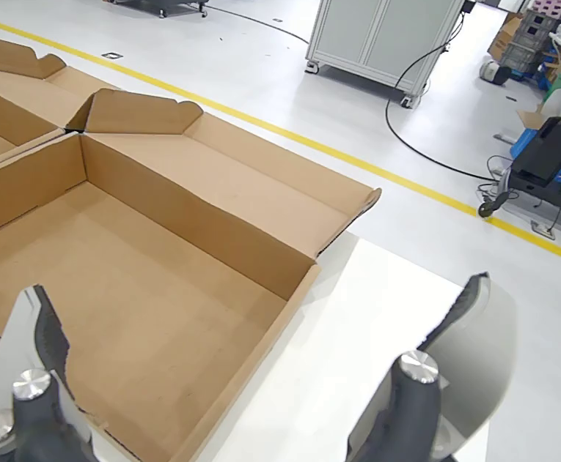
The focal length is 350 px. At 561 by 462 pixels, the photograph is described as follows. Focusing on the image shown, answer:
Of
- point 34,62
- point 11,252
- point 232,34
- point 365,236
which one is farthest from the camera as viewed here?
point 232,34

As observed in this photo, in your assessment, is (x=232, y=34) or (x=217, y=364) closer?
(x=217, y=364)

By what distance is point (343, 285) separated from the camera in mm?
431

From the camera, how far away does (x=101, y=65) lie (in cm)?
222.1

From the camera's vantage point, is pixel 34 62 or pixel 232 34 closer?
pixel 34 62

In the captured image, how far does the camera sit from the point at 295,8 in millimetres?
4988

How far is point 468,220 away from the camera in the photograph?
5.857 feet

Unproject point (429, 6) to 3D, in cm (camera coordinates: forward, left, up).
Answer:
(250.8, -99.1, 150.9)

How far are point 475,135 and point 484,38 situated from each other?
3.65 metres

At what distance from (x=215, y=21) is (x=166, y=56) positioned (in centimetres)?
133.9

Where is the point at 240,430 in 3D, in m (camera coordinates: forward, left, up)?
(0.280, 0.034, -0.169)

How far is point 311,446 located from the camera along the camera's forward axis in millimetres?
284

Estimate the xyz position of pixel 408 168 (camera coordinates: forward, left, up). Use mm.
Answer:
(2048, -697, 343)

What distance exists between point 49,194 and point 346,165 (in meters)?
1.67

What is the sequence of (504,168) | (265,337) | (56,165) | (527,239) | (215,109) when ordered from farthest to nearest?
(504,168) → (215,109) → (527,239) → (56,165) → (265,337)

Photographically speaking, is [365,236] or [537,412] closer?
[537,412]

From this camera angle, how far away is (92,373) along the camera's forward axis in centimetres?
27.0

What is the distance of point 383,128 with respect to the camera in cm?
239.3

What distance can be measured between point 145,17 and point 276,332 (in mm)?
3883

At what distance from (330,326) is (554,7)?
4948 mm

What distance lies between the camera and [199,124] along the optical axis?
0.60 metres

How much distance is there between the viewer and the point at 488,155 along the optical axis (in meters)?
2.43

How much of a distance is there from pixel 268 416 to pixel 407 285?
0.25 m
